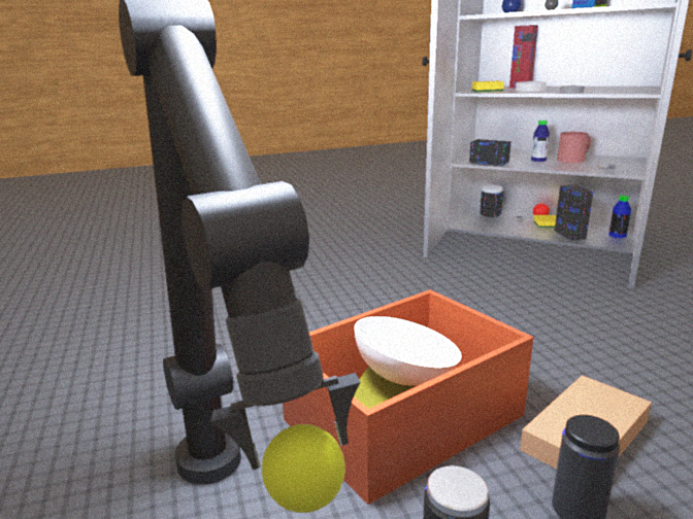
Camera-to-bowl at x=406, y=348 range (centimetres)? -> 107.6 cm
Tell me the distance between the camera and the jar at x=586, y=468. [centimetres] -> 79.2 cm
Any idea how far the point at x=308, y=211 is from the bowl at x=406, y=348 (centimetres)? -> 139.3 cm
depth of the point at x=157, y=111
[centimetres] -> 65.2 cm
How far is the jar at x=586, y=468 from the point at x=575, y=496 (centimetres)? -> 5.6 cm
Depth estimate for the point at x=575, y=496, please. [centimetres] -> 81.5 cm
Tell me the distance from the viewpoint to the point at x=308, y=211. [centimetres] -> 238.7 cm
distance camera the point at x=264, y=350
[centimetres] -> 47.9 cm
